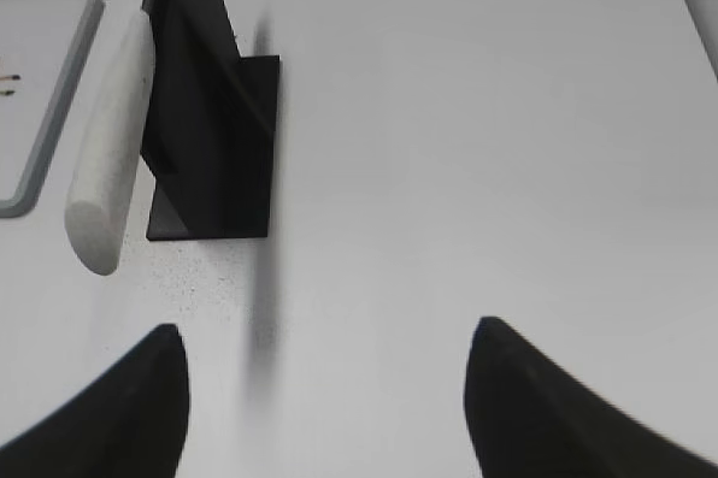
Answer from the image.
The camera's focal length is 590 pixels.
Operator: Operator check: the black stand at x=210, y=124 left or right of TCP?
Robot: left
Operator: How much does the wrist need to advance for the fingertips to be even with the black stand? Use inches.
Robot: 10.0
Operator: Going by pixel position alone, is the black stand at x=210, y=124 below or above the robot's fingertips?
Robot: above
